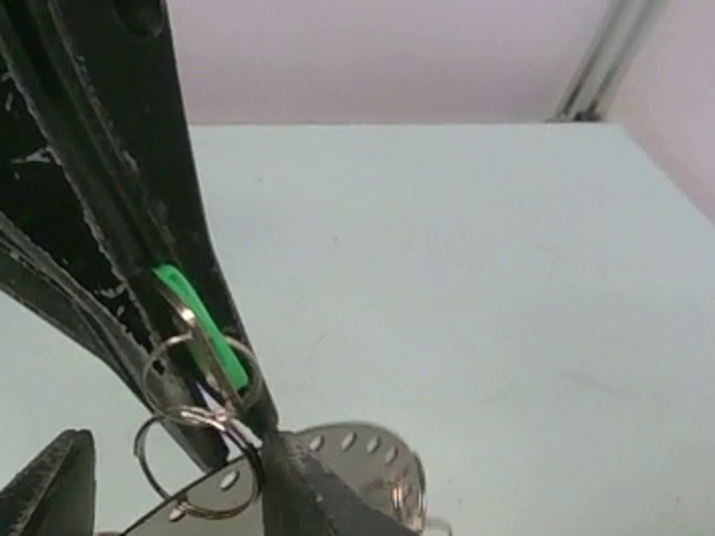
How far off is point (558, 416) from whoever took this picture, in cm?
56.4 centimeters.
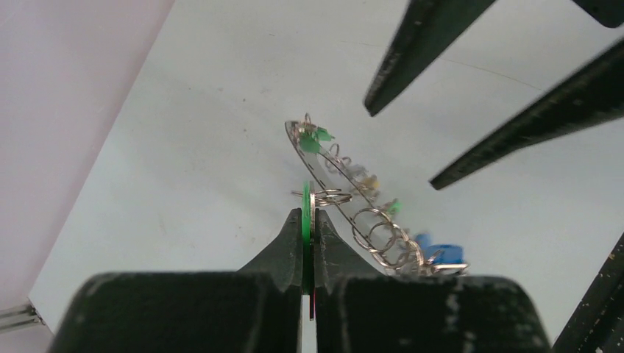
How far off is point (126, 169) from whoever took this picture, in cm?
54.5 centimeters.
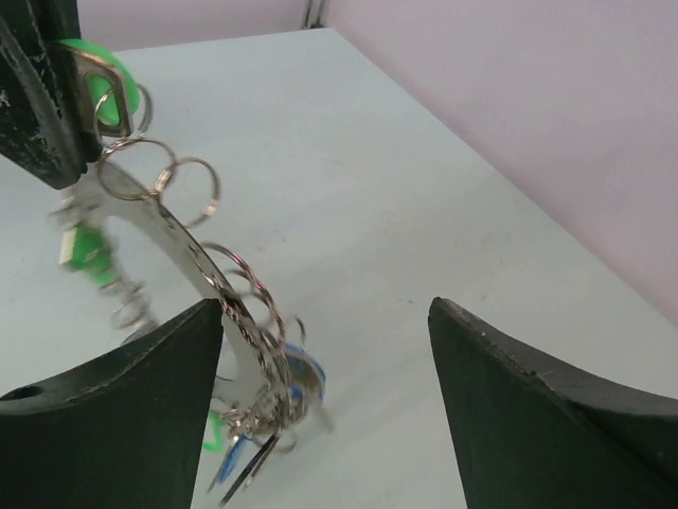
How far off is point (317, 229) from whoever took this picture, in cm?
47.7 centimeters.
